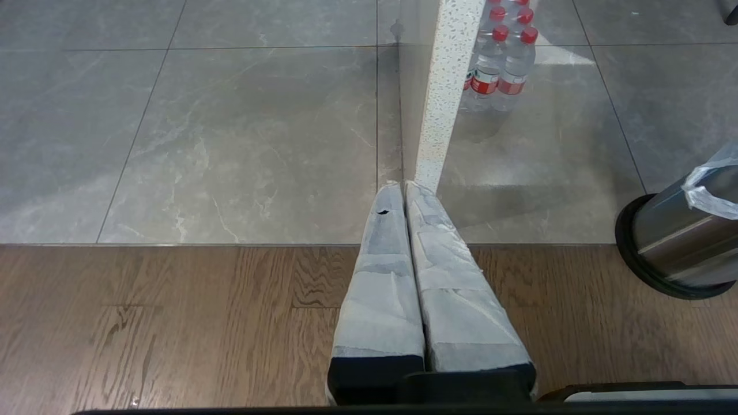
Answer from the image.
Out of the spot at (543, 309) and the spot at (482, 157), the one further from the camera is the spot at (482, 157).
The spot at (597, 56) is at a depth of one hundred four centimetres.
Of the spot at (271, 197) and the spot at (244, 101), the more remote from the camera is the spot at (244, 101).
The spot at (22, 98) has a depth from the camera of one hundred one centimetres.
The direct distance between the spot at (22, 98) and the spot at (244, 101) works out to sixty-one centimetres.
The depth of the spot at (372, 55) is one hundred seven centimetres.
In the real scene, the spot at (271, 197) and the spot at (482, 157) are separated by fifty-one centimetres, point to point.
